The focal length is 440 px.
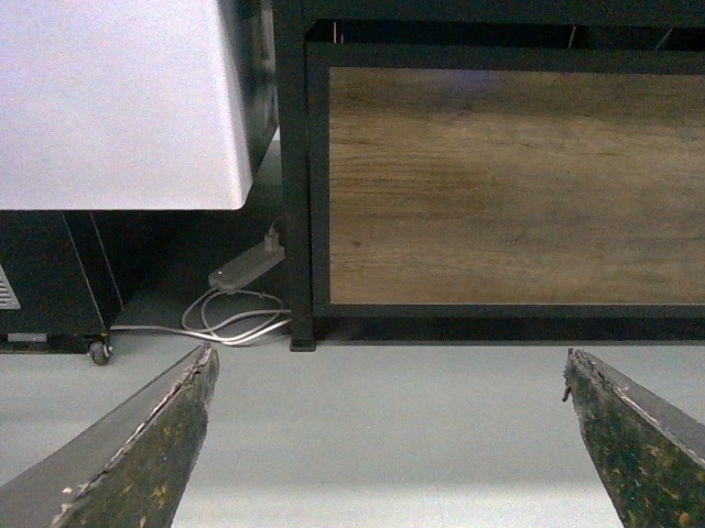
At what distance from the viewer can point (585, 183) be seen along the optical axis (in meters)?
0.668

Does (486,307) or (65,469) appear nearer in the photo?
(65,469)

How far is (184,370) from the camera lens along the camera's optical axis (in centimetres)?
8.5

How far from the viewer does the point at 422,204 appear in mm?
688

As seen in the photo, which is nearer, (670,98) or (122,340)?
(670,98)

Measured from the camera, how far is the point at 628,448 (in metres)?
0.080

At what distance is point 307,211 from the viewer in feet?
2.225

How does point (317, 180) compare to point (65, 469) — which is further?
point (317, 180)

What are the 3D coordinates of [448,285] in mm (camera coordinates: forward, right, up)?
(753, 166, -28)

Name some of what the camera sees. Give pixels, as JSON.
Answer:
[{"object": "power strip", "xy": [245, 268]}]

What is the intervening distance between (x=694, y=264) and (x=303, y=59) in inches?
28.25

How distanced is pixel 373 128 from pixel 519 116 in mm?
201

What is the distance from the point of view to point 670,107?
601mm

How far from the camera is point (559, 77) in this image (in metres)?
0.575

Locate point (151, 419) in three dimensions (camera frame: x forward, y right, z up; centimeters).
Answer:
(7.3, -3.3, -2.5)

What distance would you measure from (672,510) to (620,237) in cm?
75.1

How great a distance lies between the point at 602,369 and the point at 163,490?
0.286 feet

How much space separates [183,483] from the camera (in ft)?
0.282
